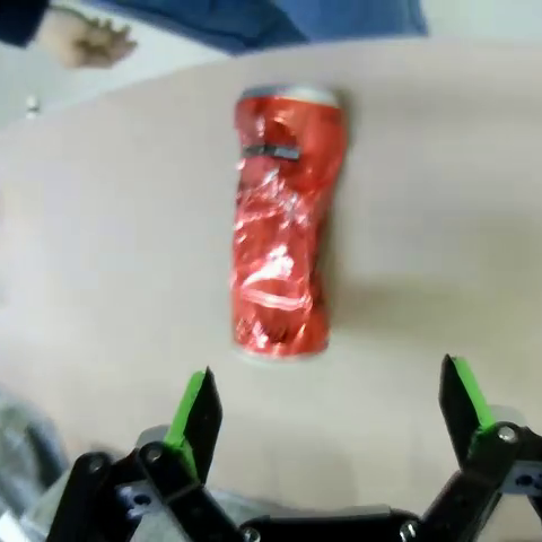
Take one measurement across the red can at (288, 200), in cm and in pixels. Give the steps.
Actual span ≈ 12.5 cm
Endpoints: (284, 356), (291, 86)
Apparent span = sqrt((291 - 284)^2 + (356 - 86)^2) = 270 px
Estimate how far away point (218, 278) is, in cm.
25.1
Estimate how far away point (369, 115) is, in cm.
19.9
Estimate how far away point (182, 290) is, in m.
0.263
